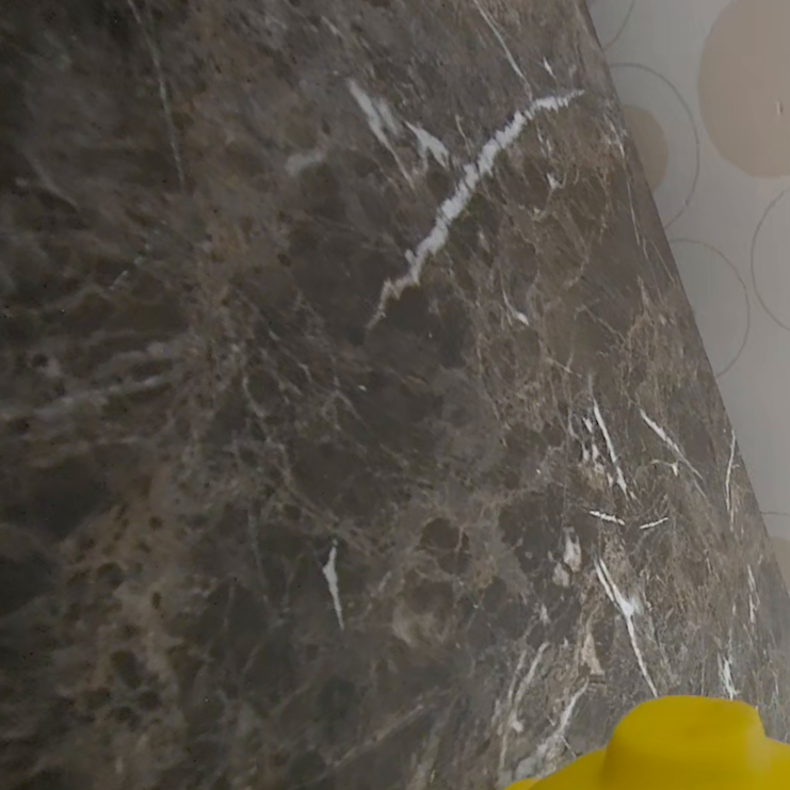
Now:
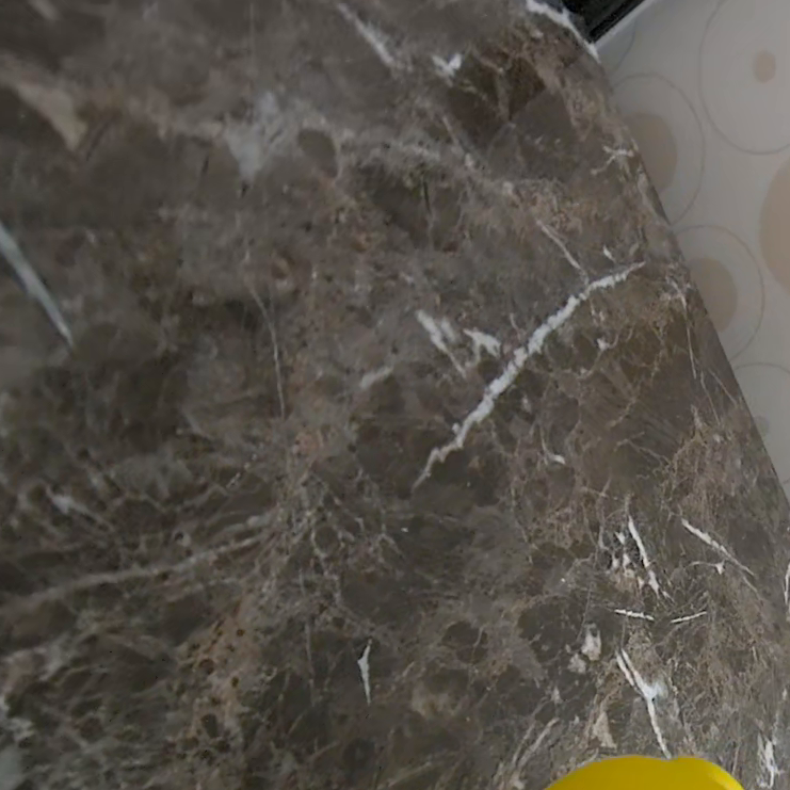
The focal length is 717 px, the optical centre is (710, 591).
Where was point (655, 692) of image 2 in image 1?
[632, 609]
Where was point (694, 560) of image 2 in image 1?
[653, 458]
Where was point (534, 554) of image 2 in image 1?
[508, 437]
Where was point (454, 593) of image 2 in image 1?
[428, 480]
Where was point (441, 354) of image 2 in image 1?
[383, 149]
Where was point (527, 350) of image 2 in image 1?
[477, 168]
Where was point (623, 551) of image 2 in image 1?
[591, 441]
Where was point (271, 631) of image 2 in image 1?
[201, 522]
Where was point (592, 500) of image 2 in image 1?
[558, 375]
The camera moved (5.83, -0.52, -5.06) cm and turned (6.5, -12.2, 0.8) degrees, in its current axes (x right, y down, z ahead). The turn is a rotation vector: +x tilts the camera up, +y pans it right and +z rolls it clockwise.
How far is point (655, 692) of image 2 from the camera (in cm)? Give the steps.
Same point in image 1: (632, 609)
Lens distortion: small
Corrected for the turn = (632, 609) rotated by (-6.5, 12.2, -0.8) degrees = (786, 691)
Parallax in x = 786 - 655 = 131 px
Pixels from centre = 786 - 710 = 76 px
Depth = (focal length × move right - pixels from centre × move ahead) / parallax = (717 × 5.83 - 76 × (-5.06)) / 131 = (4180.11 - (-384.56)) / 131 = 4564.67 / 131 = 34.8 cm
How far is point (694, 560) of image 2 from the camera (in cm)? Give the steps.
Same point in image 1: (653, 458)
Lens distortion: small, but non-square pixels can throw off triangulation
Estimated depth ≈ 41.6 cm
